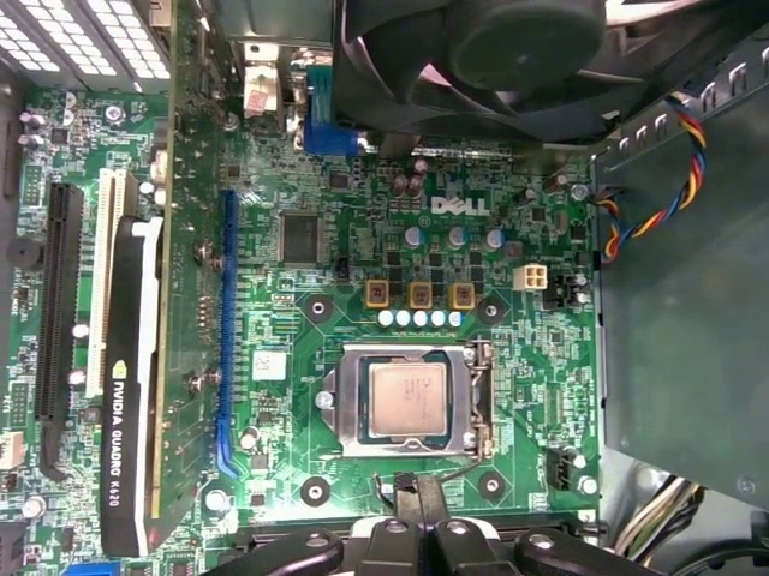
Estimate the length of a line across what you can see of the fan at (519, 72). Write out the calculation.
Actual span: about 9.4 cm
Edge pixels: (334, 72), (697, 72)
Span in pixels = 697 - 334 = 363 px
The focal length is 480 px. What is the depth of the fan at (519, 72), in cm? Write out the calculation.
Depth = focal length * actual span / span in pixels = 480 * 9.4 / 363 = 12.4 cm
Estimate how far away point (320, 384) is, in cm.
19.7
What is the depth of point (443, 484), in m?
0.20
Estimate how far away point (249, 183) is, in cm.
20.0
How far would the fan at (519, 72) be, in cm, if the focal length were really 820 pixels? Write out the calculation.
Depth = focal length * actual span / span in pixels = 820 * 9.4 / 363 = 21.2 cm
